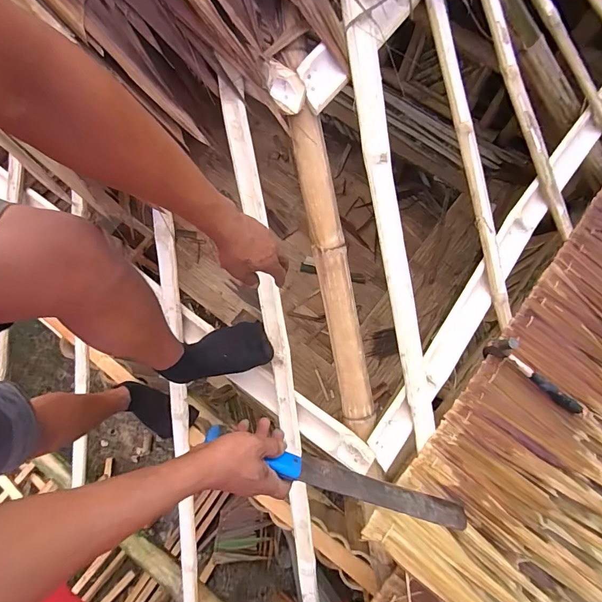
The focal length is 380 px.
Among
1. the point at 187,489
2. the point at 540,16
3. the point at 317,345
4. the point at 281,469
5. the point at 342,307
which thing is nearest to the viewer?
the point at 187,489

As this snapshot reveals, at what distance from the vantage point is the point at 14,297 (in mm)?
348

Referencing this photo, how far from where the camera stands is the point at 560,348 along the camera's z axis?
0.82m

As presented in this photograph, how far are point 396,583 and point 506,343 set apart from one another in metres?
0.52

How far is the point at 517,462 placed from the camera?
2.556 ft

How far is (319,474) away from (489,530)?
0.49 m

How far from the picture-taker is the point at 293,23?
0.58 m

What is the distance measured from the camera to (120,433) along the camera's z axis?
96.3 cm

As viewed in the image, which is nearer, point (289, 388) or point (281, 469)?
point (281, 469)

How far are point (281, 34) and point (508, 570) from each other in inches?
41.62

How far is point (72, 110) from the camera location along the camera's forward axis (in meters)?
0.27

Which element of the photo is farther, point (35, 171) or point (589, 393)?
point (589, 393)

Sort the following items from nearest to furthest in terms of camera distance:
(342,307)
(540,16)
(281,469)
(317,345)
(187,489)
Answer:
1. (187,489)
2. (281,469)
3. (342,307)
4. (540,16)
5. (317,345)

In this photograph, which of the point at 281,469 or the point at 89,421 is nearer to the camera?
the point at 281,469

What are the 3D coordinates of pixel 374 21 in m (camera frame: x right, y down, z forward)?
(0.117, -0.444, 0.585)

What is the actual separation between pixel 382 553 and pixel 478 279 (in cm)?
60.6

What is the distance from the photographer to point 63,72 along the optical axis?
25.0cm

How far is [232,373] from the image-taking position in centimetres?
76.0

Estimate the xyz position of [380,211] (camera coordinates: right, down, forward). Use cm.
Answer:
(13.8, -15.6, 64.9)

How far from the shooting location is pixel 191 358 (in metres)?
0.72

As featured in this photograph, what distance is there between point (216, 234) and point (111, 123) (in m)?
0.17

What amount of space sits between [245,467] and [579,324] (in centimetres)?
81.4

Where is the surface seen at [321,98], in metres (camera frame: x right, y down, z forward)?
(0.034, -0.326, 0.600)
